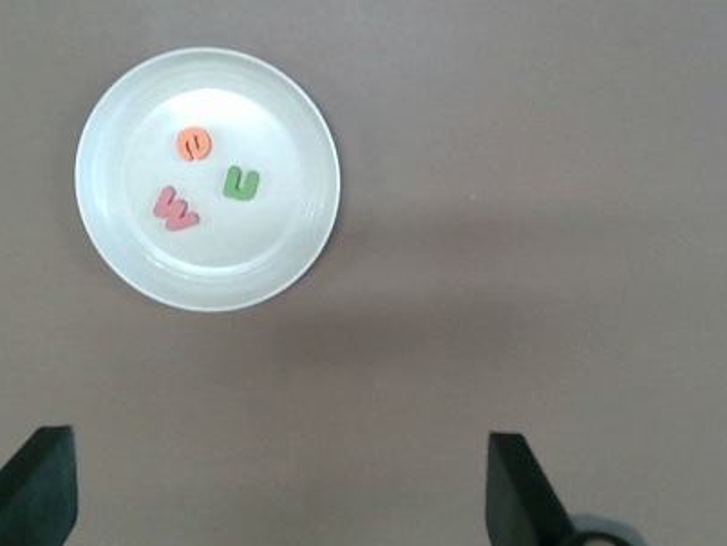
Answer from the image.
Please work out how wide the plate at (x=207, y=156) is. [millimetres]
197 mm
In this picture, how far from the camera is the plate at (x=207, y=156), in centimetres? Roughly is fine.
54 cm
